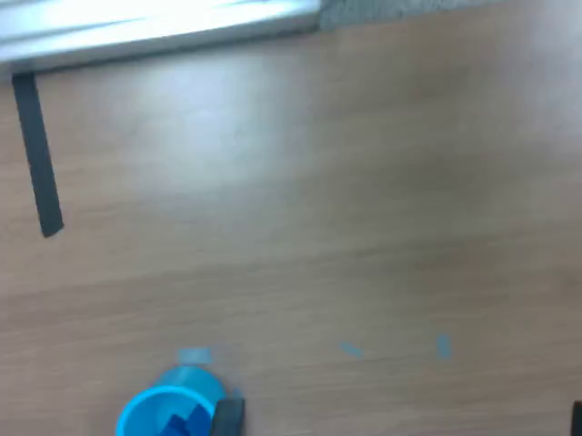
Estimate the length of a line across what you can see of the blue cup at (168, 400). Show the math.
Real size ≈ 10.3 cm
Opposite edges: (120, 415), (222, 385)
Size in the image = √((222 − 120)² + (415 − 385)²) = 106 px
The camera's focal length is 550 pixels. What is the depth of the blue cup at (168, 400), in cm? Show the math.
Depth = focal length × real size / size in the image = 550 × 10.3 / 106 = 53.4 cm
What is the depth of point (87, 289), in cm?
57.0
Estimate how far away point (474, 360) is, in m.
0.56
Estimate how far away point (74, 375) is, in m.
0.58
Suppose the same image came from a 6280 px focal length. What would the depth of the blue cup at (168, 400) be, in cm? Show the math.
Depth = focal length × real size / size in the image = 6280 × 10.3 / 106 = 610.2 cm
